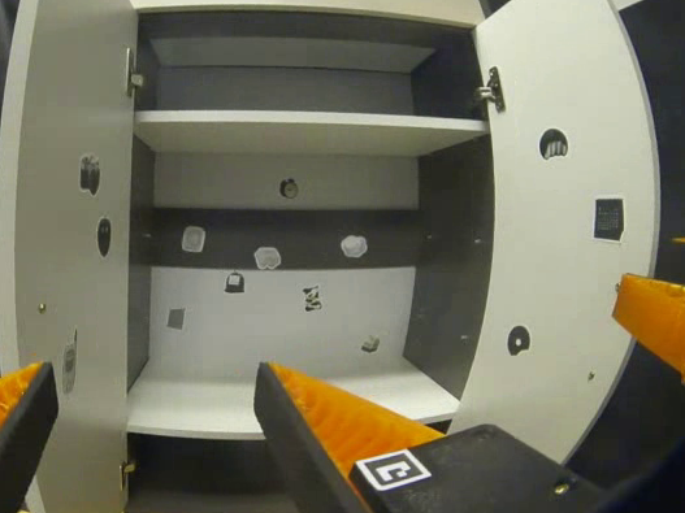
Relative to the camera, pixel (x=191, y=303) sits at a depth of six hundred sixty-one millimetres.
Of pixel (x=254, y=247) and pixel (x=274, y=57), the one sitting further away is pixel (x=254, y=247).
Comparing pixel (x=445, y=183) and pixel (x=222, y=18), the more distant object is pixel (x=445, y=183).
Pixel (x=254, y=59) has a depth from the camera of five hundred eighty-three millimetres.
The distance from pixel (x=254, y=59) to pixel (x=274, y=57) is thirty-five millimetres.
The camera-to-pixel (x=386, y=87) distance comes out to seven hundred eight millimetres.
